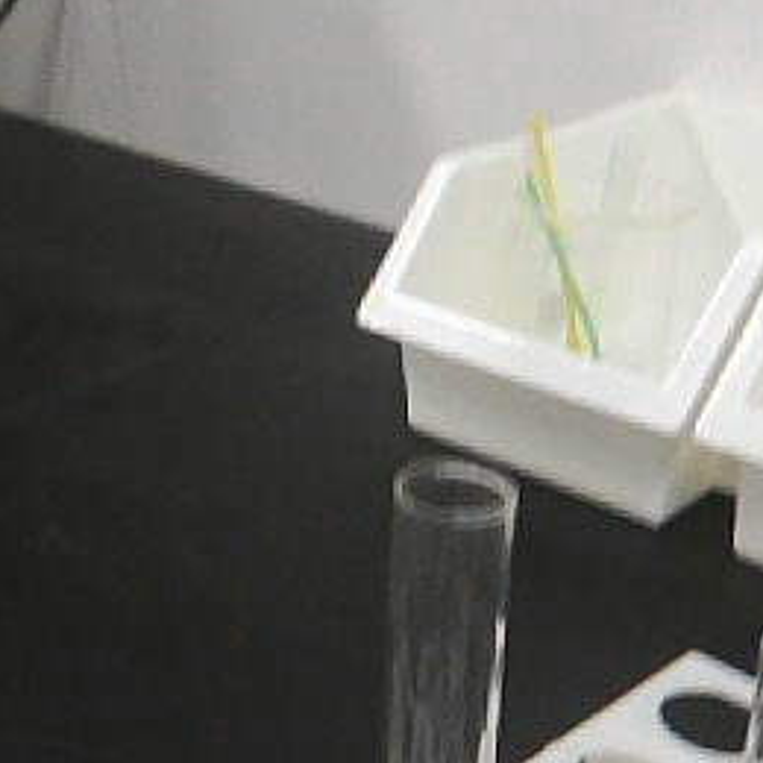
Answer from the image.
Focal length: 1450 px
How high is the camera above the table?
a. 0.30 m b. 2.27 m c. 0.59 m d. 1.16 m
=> a.
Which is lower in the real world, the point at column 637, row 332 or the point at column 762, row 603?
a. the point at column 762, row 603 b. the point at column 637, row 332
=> a.
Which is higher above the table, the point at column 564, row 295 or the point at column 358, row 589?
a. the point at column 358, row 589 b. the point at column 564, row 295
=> b.
